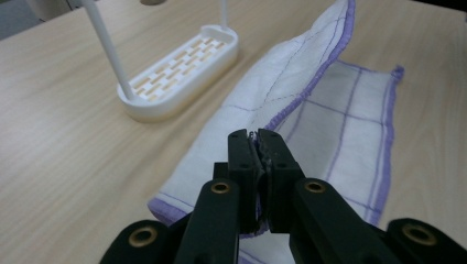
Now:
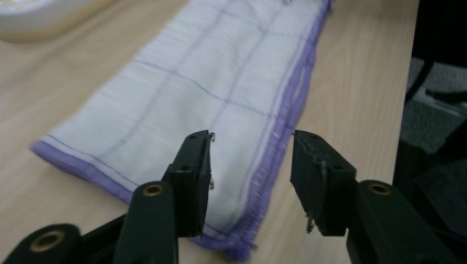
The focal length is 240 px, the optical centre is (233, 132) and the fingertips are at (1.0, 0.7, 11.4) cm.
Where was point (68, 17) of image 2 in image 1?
[185, 99]
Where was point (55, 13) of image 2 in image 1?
[179, 99]
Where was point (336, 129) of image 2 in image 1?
[436, 220]
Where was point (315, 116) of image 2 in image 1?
[412, 205]
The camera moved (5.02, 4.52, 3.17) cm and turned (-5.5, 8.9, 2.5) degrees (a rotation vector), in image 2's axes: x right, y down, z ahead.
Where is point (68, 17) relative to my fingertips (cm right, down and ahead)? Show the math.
Match in image 1: (185, 99)
Lens distortion: small
Without the rotation = (185, 99) rotated by (5.5, -8.9, -2.5) degrees = (141, 76)
Parallax in x = 141 - 68 = 73 px
Pixels from centre = 141 - 233 = -92 px
Depth = (focal length × move right - pixels from centre × move ahead) / parallax = (240 × 5.02 - (-92) × 3.17) / 73 = (1204.8 - (-291.64)) / 73 = 1496.44 / 73 = 20.5 cm
Right of the camera ≈ -14.3 cm
Down from the camera ≈ -9.9 cm
From the fingertips = (right, down, depth) - fingertips = (-14.3, -9.9, 20.5) - (1.0, 0.7, 11.4) = (-15.3, -10.6, 9.1) cm
Between the fingers? no
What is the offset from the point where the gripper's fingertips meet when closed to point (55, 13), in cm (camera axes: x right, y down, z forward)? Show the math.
Match in image 1: (179, 99)
Lens distortion: small
Without the rotation = (179, 99) rotated by (5.5, -8.9, -2.5) degrees = (135, 76)
Parallax in x = 135 - 55 = 80 px
Pixels from centre = 135 - 233 = -98 px
Depth = (focal length × move right - pixels from centre × move ahead) / parallax = (240 × 5.02 - (-98) × 3.17) / 80 = (1204.8 - (-310.66)) / 80 = 1515.46 / 80 = 18.9 cm
Right of the camera ≈ -14.2 cm
Down from the camera ≈ -9.5 cm
From the fingertips = (right, down, depth) - fingertips = (-14.2, -9.5, 18.9) - (1.0, 0.7, 11.4) = (-15.2, -10.2, 7.5) cm
Between the fingers? no
